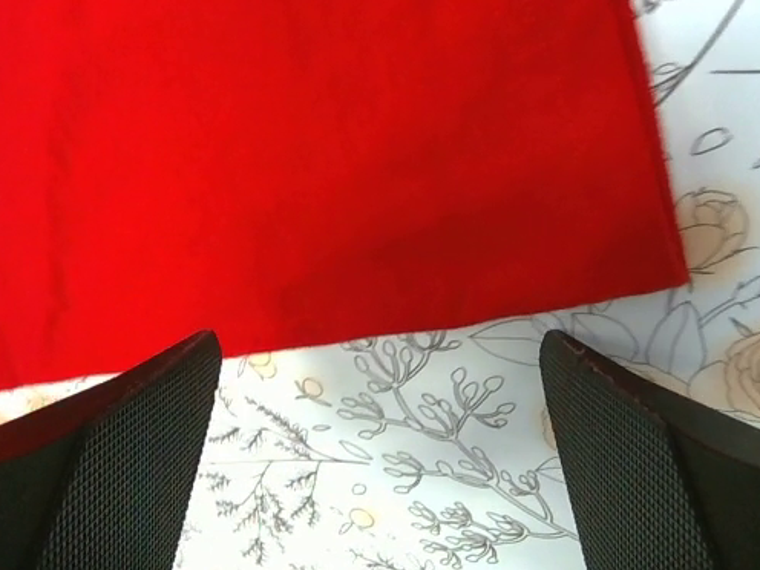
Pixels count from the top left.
1. which way does the red cloth near column 290, row 118 move in the image to get to the table cloth near column 382, row 474, up or down?
(A) up (B) down
B
2. Hey, can you tell whether the red cloth near column 290, row 118 is left or right of the gripper in this picture?
(A) left (B) right
A
